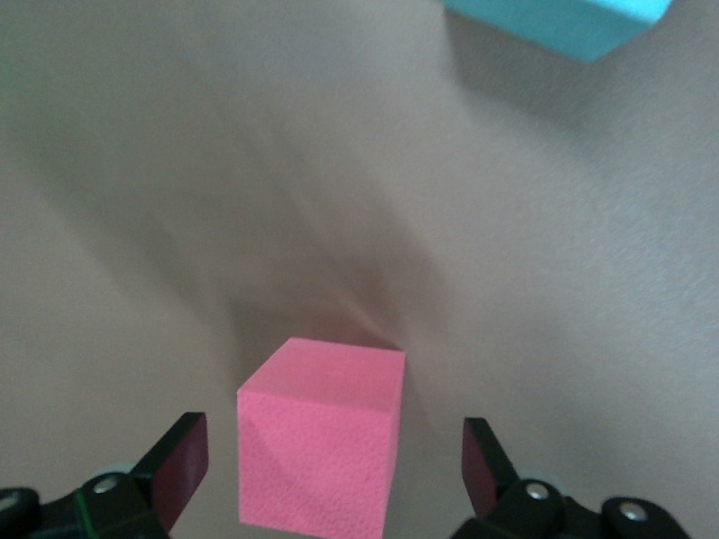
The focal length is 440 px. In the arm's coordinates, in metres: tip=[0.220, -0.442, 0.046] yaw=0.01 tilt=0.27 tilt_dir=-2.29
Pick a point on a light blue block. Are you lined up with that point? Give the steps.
Light blue block: at (580, 28)
Where the gripper would land: (335, 438)
Gap right in the picture ≈ 0.075 m
Gap up in the picture ≈ 0.138 m
Picture right, in the arm's axes = (cos(yaw), sin(yaw)) = (cos(0.01), sin(0.01)) = (1.000, 0.010)
Picture up, in the arm's axes = (-sin(yaw), cos(yaw)) = (-0.010, 1.000)
Move = gap right × picture right + gap up × picture up = 0.075 × (1.000, 0.010) + 0.138 × (-0.010, 1.000) = (0.074, 0.139) m
Target = tip + move = (0.220, -0.442) + (0.074, 0.139) = (0.294, -0.303) m
Length of the move = √(0.074² + 0.139²) = 0.157 m
Lined up (within 0.02 m)? 0.157 ≥ 0.02, so no
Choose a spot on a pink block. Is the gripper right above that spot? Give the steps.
Pink block: at (318, 410)
Where the gripper would land: (335, 438)
Gap right in the picture ≈ -0.002 m
Gap up in the picture ≈ 0.021 m
Picture right, in the arm's axes = (cos(yaw), sin(yaw)) = (cos(0.01), sin(0.01)) = (1.000, 0.010)
Picture up, in the arm's axes = (-sin(yaw), cos(yaw)) = (-0.010, 1.000)
Move = gap right × picture right + gap up × picture up = -0.002 × (1.000, 0.010) + 0.021 × (-0.010, 1.000) = (-0.002, 0.021) m
Target = tip + move = (0.220, -0.442) + (-0.002, 0.021) = (0.218, -0.421) m
Length of the move = √((-0.002)² + 0.021²) = 0.021 m
Lined up (within 0.02 m)? 0.021 ≥ 0.02, so no
